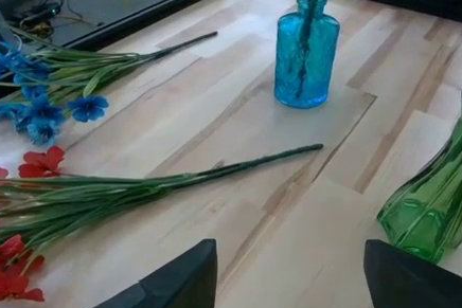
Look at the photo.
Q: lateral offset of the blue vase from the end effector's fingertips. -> right: 3.5 cm
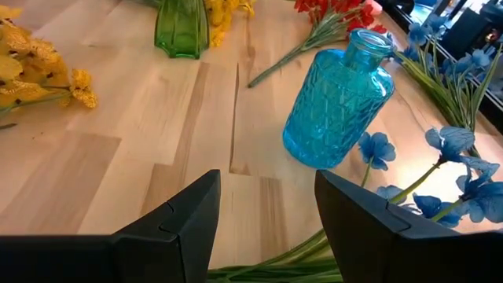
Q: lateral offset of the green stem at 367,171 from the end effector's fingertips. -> right: 9.4 cm
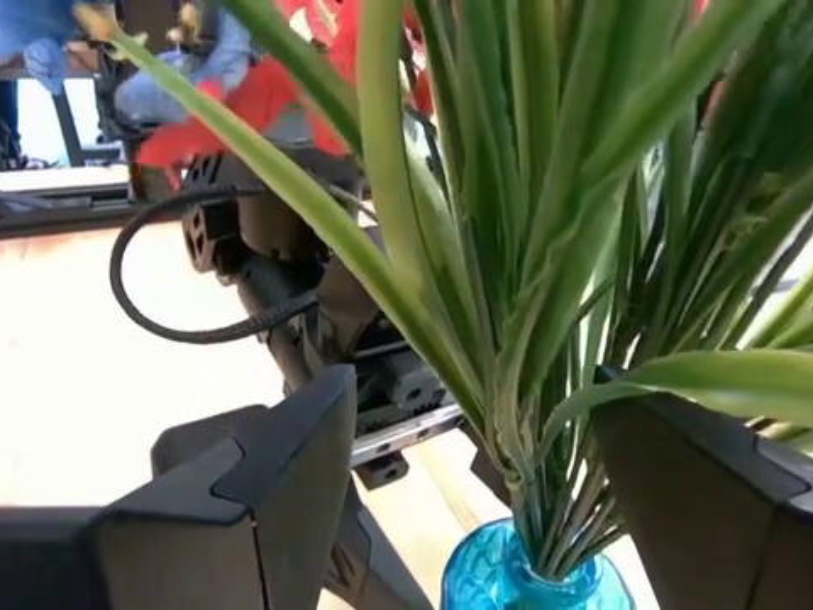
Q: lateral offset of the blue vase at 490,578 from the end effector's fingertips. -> right: 0.8 cm
